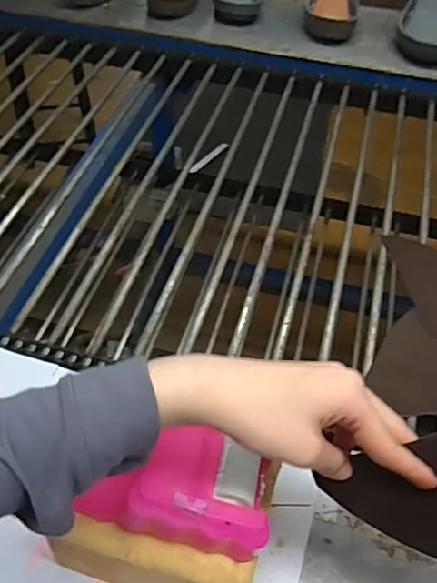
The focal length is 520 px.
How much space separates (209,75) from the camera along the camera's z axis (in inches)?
44.12

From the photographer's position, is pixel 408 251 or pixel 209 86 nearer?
pixel 408 251

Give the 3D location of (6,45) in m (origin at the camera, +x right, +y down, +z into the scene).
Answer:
(-0.446, -0.507, 1.156)

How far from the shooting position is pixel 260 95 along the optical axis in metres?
1.08

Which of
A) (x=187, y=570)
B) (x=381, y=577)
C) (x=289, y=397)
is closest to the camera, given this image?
(x=289, y=397)

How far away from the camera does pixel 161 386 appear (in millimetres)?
268

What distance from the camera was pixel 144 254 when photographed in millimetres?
763

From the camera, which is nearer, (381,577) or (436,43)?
(381,577)

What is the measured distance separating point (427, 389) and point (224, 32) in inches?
34.75

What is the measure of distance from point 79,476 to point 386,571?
0.35 m

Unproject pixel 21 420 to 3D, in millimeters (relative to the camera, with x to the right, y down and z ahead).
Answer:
(-102, 67, 258)

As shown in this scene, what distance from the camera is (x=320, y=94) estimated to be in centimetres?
109.4

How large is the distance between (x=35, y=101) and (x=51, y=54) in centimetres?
14.7

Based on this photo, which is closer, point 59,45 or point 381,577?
point 381,577

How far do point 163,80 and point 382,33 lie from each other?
47.8cm

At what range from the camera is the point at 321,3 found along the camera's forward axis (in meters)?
1.23

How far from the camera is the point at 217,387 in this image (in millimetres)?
275

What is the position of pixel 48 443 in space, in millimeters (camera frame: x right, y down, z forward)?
(-88, 79, 257)

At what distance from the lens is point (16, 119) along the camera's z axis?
1030 millimetres

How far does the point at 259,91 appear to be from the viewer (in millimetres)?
1090

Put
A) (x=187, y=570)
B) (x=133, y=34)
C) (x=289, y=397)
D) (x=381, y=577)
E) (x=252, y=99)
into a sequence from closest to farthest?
1. (x=289, y=397)
2. (x=187, y=570)
3. (x=381, y=577)
4. (x=252, y=99)
5. (x=133, y=34)

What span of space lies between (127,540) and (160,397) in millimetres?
189

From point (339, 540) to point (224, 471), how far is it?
195 mm
